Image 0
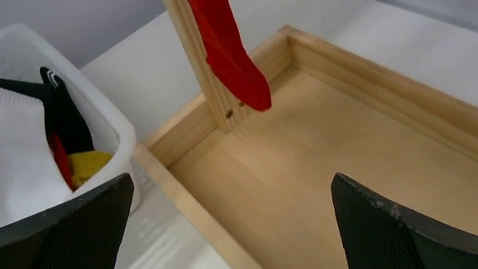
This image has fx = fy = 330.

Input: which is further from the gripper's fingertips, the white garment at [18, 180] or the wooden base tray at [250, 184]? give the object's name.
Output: The white garment.
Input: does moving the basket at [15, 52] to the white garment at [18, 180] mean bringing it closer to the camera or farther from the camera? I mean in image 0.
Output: Closer.
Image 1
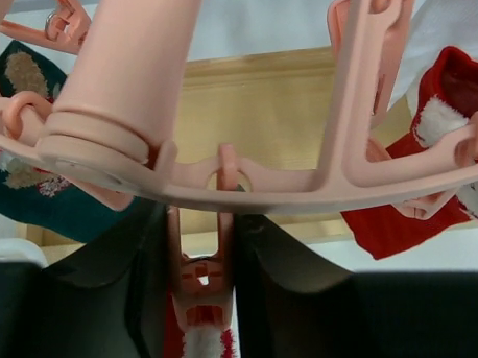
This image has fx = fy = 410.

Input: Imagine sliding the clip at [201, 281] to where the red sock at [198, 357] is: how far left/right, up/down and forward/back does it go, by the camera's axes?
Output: Left by 0.001 m; down by 0.027 m; forward by 0.008 m.
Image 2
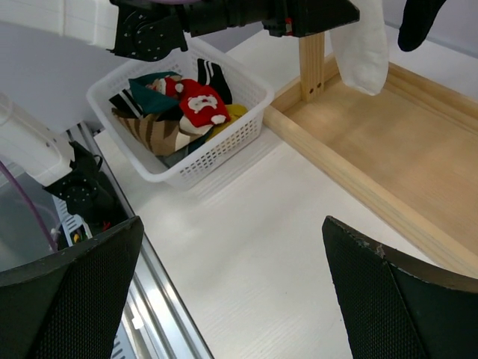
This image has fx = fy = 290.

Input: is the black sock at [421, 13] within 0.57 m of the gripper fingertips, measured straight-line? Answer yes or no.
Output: Yes.
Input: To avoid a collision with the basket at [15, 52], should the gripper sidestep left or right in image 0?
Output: Right.
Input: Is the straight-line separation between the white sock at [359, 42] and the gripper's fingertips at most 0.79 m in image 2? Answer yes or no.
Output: Yes.
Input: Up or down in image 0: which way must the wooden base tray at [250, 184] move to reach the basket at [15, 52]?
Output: Up.
